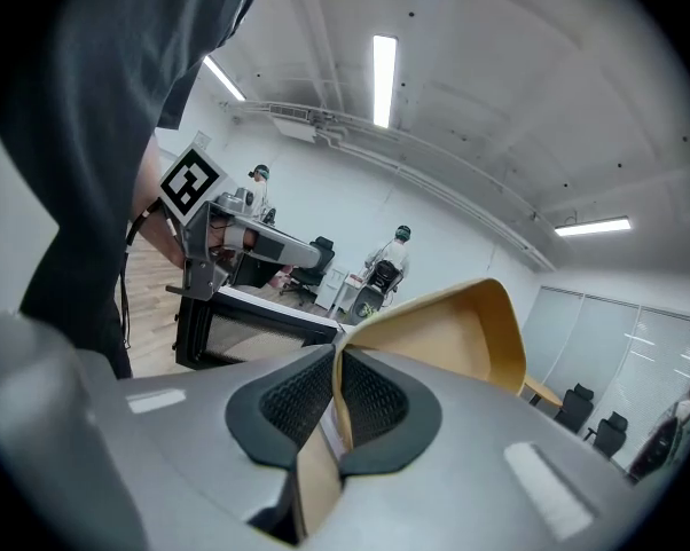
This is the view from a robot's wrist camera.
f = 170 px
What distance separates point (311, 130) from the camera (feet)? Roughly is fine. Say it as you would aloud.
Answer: Eight feet.
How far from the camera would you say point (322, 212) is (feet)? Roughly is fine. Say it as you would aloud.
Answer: Eleven feet.
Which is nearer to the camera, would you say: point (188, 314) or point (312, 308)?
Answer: Point (188, 314).
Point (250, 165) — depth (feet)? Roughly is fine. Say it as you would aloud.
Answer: Eleven feet.
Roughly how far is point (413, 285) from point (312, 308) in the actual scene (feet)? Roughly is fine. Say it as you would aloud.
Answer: Six feet.
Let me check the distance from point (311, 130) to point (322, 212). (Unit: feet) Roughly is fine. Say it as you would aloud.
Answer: Five feet.
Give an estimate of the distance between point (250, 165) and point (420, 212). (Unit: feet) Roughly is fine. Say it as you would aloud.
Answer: Thirteen feet.
